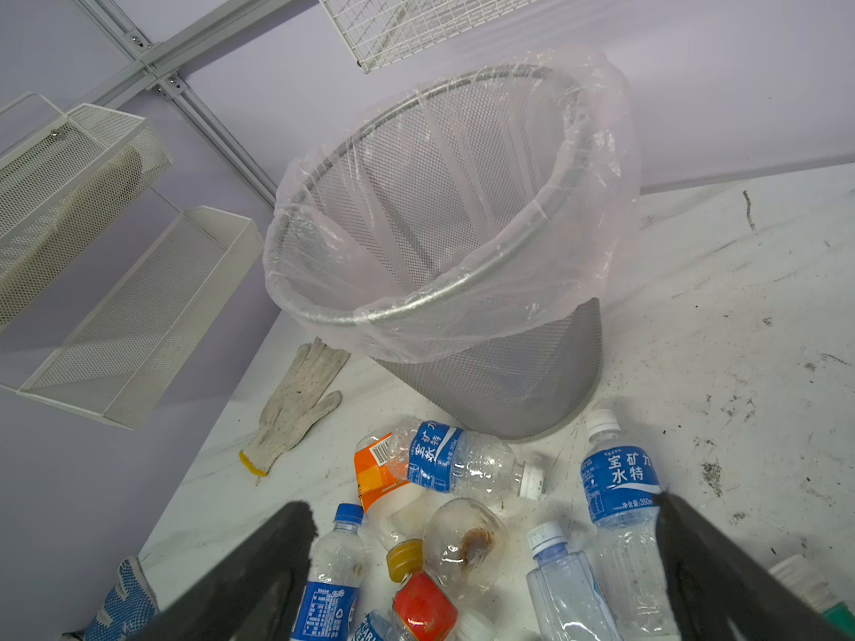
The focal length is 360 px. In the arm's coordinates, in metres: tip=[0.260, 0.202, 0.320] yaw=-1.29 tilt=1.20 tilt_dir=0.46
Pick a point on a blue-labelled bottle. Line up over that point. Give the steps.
Blue-labelled bottle: pixel (572, 610)
Going straight down, the gripper lands at: (616, 594)
Error right in the image ~ -0.034 m
Error up in the image ~ -0.010 m
Image right, in the arm's axes = (cos(yaw), sin(yaw)) = (cos(-1.29), sin(-1.29)) = (0.277, -0.961)
Image up, in the arm's axes = (-sin(yaw), cos(yaw)) = (0.961, 0.277)
Move = error right * image right + error up * image up = -0.034 * (0.277, -0.961) + (-0.010) * (0.961, 0.277) = (-0.019, 0.030) m
Goal = tip + move = (0.260, 0.202) + (-0.019, 0.030) = (0.241, 0.232) m
Length of the move = sqrt((-0.019)**2 + 0.030**2) = 0.036 m
Lined up to begin with (within 0.02 m)? 0.036 >= 0.02, so no
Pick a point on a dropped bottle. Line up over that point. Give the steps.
Dropped bottle: pixel (618, 475)
Going straight down, the gripper lands at: (616, 594)
Error right in the image ~ 0.024 m
Error up in the image ~ 0.074 m
Image right, in the arm's axes = (cos(yaw), sin(yaw)) = (cos(-1.29), sin(-1.29)) = (0.277, -0.961)
Image up, in the arm's axes = (-sin(yaw), cos(yaw)) = (0.961, 0.277)
Move = error right * image right + error up * image up = 0.024 * (0.277, -0.961) + 0.074 * (0.961, 0.277) = (0.078, -0.003) m
Goal = tip + move = (0.260, 0.202) + (0.078, -0.003) = (0.338, 0.199) m
Length of the move = sqrt(0.078**2 + (-0.003)**2) = 0.078 m
Lined up to begin with (within 0.02 m)? 0.078 >= 0.02, so no
